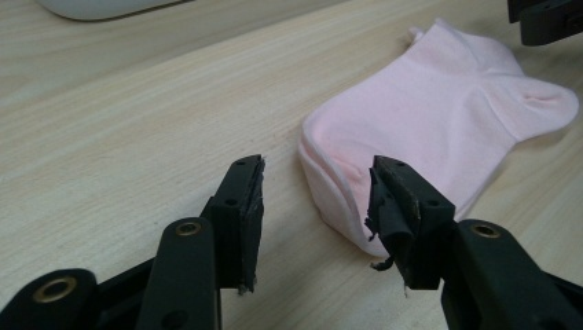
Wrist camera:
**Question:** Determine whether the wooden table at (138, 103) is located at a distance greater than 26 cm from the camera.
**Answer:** No.

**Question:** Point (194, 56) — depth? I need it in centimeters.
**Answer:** 16.5

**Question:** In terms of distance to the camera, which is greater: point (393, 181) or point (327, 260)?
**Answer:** point (327, 260)

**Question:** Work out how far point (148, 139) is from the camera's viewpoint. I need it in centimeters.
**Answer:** 13.5

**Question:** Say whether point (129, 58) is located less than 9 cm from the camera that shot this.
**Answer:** No.

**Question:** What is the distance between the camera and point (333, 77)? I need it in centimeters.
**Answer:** 17.5

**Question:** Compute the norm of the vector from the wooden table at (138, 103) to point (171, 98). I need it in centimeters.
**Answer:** 1.5

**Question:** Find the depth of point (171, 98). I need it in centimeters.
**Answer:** 14.9

